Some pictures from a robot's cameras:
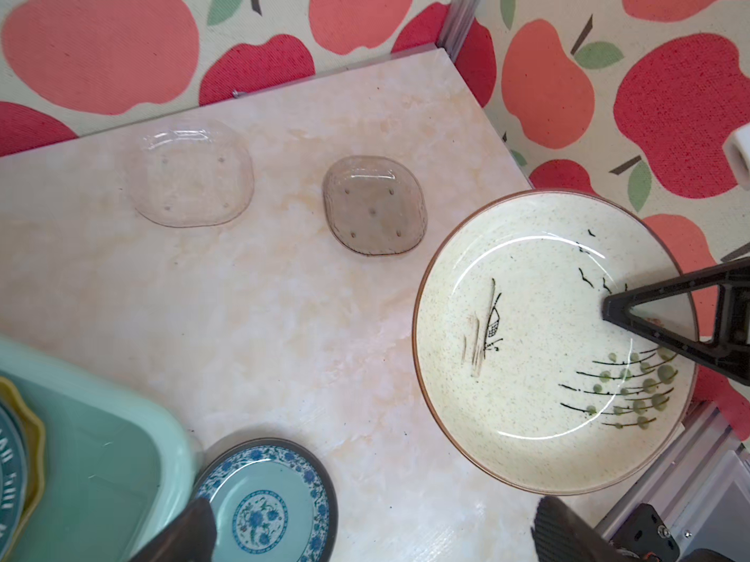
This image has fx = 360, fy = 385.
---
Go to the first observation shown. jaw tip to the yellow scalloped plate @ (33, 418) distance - 39 cm
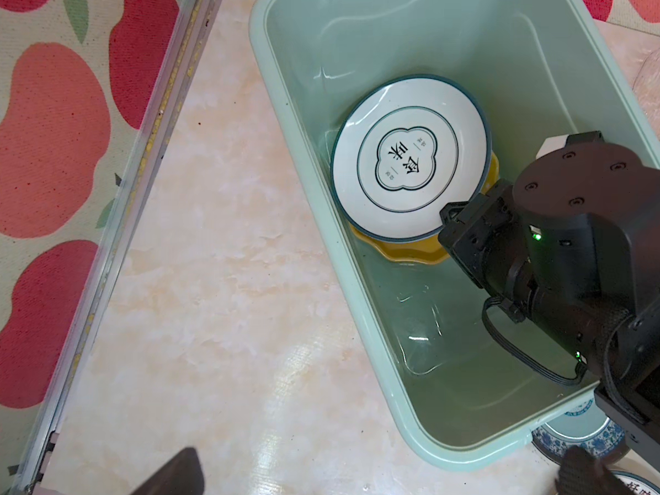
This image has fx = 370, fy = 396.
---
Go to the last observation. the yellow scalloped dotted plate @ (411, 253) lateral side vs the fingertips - Right
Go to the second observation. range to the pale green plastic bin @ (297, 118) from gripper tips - 23 cm
